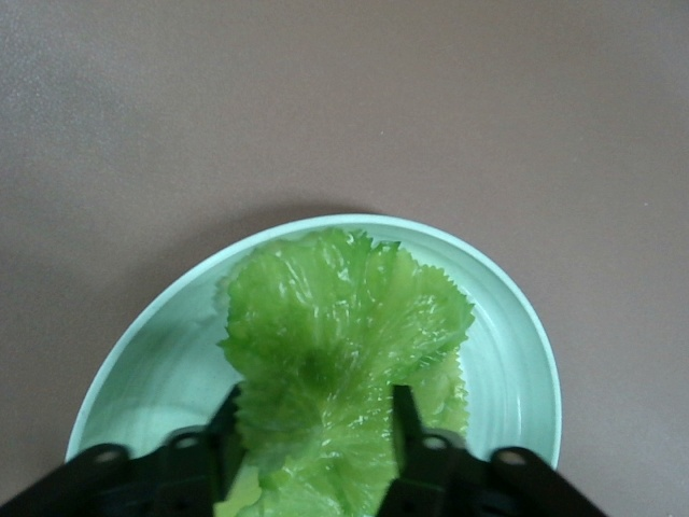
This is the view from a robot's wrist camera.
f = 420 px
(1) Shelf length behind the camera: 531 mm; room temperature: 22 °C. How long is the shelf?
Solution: 531 mm
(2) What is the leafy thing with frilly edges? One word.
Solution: Lettuce
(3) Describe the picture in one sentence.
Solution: A black two-fingered gripper reaches around a green lettuce leaf on a pale mint plate, which sits on a plain brownish-grey surface.
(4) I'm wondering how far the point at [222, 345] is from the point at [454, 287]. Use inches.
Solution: around 4 inches
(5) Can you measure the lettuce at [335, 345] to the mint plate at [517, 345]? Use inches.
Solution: around 3 inches
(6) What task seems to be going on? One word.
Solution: Grasping
